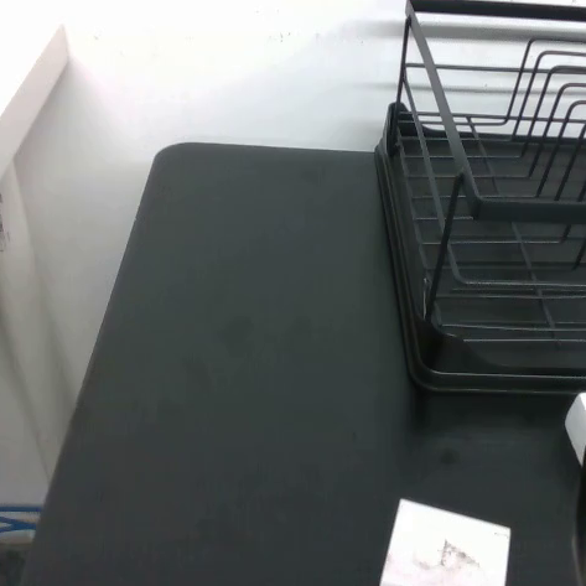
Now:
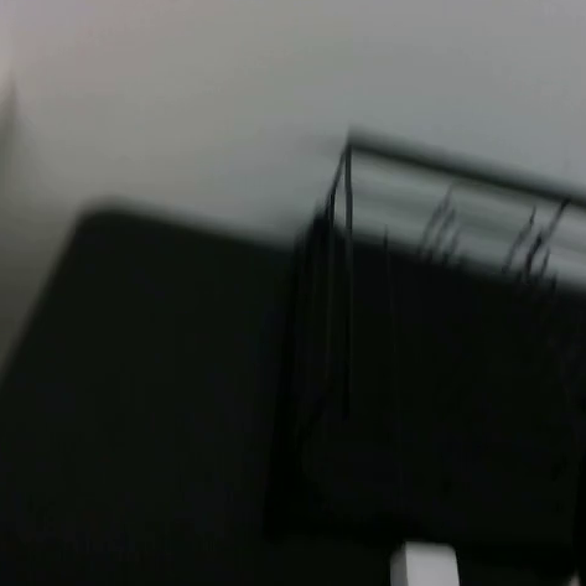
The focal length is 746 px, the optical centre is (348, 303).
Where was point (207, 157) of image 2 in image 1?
[264, 74]
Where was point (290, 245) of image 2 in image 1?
[367, 155]
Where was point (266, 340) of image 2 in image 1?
[364, 232]
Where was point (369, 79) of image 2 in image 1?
out of view
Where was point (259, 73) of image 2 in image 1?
out of view
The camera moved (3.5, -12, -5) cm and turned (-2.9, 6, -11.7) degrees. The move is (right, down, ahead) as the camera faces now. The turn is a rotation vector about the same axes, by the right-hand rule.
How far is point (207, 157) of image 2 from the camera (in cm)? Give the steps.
Match in image 1: (264, 74)
Lens distortion: small
With the camera's turn undone = (264, 74) rotated by (2.9, -6, 11.7) degrees = (236, 8)
Parallax in y = 8 - 157 = -149 px
Pixels from centre = 8 - 303 = -295 px
Depth = (focal length · move down - pixels from centre · move ahead) / parallax = (746 · (-12) - (-295) · (-5)) / (-149) = (-8952 - 1475) / (-149) = -10427 / (-149) = 70.0 cm
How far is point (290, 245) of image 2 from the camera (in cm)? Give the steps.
Match in image 1: (367, 155)
Lens distortion: small
With the camera's turn undone = (367, 155) rotated by (2.9, -6, 11.7) degrees = (323, 114)
Parallax in y = 114 - 245 = -131 px
Pixels from centre = 114 - 303 = -189 px
Depth = (focal length · move down - pixels from centre · move ahead) / parallax = (746 · (-12) - (-189) · (-5)) / (-131) = (-8952 - 945) / (-131) = -9897 / (-131) = 75.5 cm
